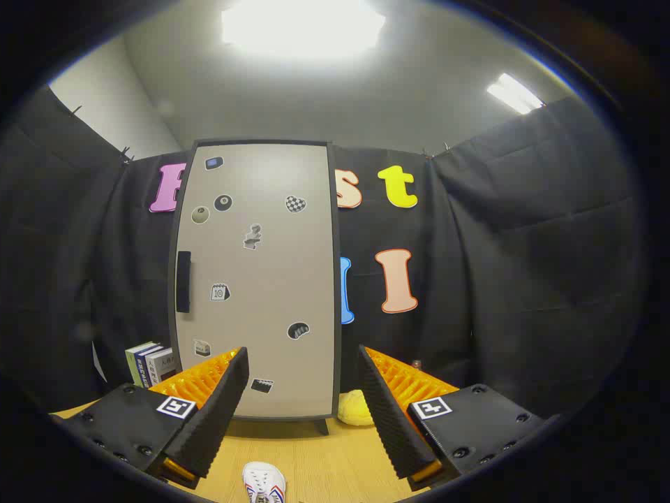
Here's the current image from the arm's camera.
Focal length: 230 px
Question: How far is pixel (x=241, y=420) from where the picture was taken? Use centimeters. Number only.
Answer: 38.4

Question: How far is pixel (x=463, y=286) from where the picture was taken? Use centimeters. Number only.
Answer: 89.0

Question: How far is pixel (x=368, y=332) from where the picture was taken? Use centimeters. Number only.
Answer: 93.3

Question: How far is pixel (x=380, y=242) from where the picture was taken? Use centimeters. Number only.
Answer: 101.0

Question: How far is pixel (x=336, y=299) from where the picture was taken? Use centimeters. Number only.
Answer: 48.7

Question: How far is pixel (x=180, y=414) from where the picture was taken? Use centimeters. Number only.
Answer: 4.9

